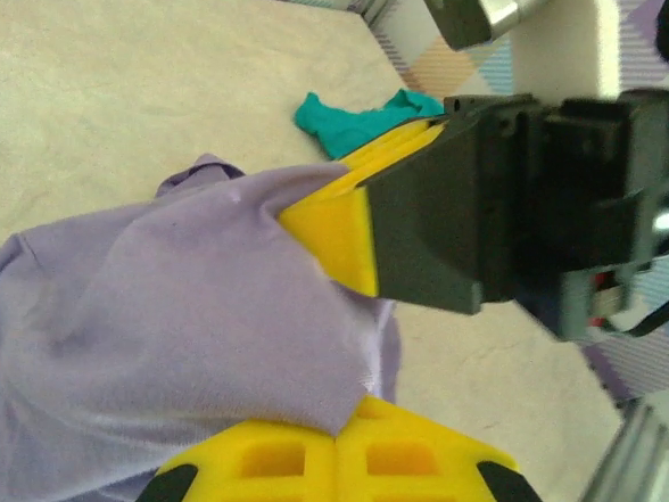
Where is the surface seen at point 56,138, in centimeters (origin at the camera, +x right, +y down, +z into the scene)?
(-21.5, -8.7, 34.0)

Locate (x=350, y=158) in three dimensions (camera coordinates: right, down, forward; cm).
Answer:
(0.6, -3.4, 16.4)

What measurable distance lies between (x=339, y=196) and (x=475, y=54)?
0.647m

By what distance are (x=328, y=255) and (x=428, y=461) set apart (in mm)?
78

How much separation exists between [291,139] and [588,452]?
0.487m

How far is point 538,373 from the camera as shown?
1.727ft

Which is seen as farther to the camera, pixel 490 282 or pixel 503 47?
pixel 503 47

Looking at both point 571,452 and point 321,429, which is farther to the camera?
point 571,452

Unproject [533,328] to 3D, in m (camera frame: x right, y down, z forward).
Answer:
(0.250, 0.098, 0.564)

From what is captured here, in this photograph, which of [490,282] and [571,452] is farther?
[571,452]

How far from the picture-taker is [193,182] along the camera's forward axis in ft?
1.168

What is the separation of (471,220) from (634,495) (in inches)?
22.34

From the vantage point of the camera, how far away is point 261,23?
0.558 meters

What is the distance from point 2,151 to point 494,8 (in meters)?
0.339

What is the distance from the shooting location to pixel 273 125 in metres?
0.481

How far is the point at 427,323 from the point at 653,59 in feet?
1.387

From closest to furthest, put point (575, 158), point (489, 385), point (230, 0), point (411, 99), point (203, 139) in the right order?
1. point (575, 158)
2. point (203, 139)
3. point (489, 385)
4. point (230, 0)
5. point (411, 99)

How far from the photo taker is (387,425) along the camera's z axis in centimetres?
7.4

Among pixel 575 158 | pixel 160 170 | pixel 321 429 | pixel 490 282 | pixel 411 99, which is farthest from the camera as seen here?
pixel 411 99

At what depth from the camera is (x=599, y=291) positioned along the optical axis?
12.6 cm

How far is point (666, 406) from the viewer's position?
0.614 meters

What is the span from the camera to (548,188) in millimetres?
127

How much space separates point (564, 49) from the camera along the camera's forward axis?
0.431 feet
